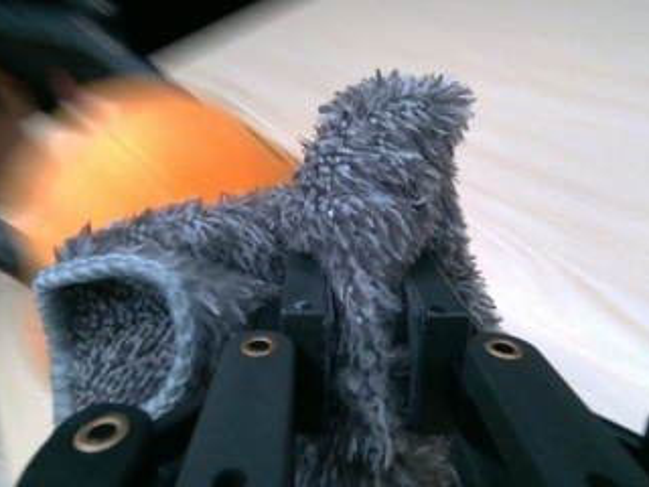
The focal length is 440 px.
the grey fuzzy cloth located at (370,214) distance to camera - 8.5 cm
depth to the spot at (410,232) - 8.8 cm
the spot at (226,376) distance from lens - 6.2 cm
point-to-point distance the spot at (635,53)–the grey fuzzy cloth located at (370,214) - 37.0 cm
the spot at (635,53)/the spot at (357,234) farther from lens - the spot at (635,53)
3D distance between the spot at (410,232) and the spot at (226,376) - 4.6 cm
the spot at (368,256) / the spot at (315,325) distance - 1.9 cm
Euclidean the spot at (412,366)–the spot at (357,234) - 2.6 cm
